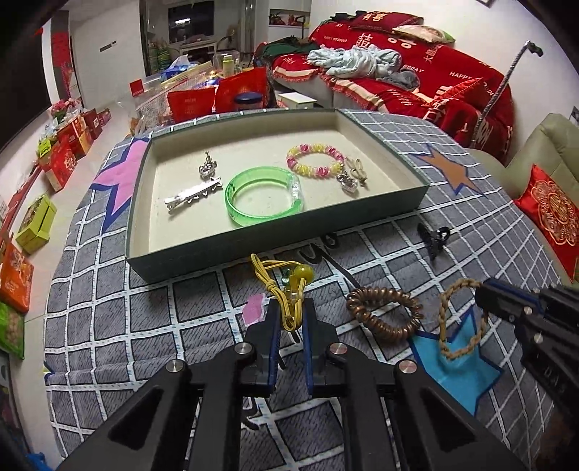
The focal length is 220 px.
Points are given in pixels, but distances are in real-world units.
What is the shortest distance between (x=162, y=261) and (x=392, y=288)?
0.554ft

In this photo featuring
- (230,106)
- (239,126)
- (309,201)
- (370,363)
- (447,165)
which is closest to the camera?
(370,363)

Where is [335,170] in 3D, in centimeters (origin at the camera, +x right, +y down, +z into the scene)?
(5.0, -8.9, 24.1)

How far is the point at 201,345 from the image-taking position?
0.133 metres

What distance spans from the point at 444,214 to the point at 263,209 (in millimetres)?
219

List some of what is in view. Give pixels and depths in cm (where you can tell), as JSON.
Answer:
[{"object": "yellow bead", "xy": [303, 275], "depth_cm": 13.1}, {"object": "red-covered sofa", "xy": [446, 70]}, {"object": "brown coil hair tie", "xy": [384, 311]}, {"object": "silver hair clip", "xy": [191, 194], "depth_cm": 20.6}, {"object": "pink-yellow bead bracelet", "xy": [314, 159]}, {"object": "green bangle", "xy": [262, 195]}]

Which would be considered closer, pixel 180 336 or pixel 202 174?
pixel 180 336

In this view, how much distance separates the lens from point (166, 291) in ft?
0.502

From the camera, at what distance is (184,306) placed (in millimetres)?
147

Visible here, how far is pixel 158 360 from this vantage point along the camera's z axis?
0.120 metres

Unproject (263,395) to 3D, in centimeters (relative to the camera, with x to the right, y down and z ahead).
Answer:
(-0.9, 4.9, 6.2)

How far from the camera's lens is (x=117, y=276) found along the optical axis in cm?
15.3

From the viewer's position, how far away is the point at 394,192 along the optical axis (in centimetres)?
18.5

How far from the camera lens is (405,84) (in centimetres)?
108.3

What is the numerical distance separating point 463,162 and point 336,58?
1.365m

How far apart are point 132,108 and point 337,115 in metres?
0.735

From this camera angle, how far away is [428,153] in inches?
12.91

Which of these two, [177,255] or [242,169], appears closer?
[177,255]
